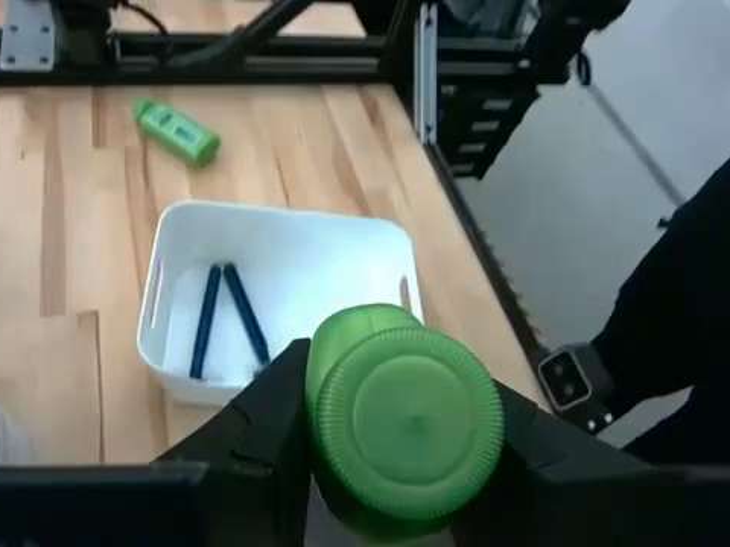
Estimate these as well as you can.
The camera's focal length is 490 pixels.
[INFO] camera range to point (612, 81): 259.5 cm.
[INFO] camera-to-point (371, 145) distance: 57.5 cm.
[INFO] depth of point (668, 55): 289.6 cm.
[INFO] 3D dist point (371, 145) to point (55, 139): 33.3 cm.
